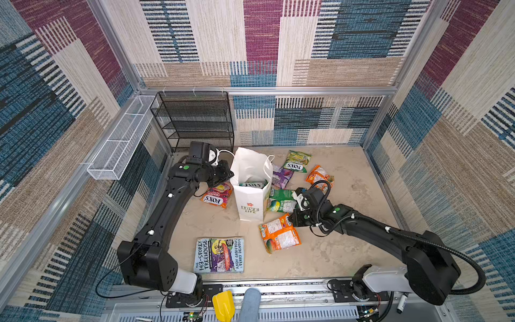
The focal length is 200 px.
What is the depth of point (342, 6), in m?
0.74
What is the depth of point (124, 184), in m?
0.85
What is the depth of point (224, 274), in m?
0.79
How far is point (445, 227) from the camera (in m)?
0.74
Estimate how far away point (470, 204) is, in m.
0.65
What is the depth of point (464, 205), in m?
0.67
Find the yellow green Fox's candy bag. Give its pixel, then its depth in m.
(295, 161), 1.124 m
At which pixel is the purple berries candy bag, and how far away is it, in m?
(281, 176), 1.069 m
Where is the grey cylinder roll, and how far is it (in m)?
(250, 309), 0.689 m
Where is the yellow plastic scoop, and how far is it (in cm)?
(224, 307), 71.5 cm
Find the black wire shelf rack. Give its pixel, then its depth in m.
(185, 117), 1.105 m
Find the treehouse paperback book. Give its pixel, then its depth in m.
(212, 255), 0.813 m
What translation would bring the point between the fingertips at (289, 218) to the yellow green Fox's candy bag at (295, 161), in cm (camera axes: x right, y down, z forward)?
7.5, -24.9, 26.9
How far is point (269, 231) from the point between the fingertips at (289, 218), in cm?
10.0
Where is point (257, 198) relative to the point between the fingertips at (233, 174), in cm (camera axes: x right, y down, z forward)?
9.5, 9.2, -2.8
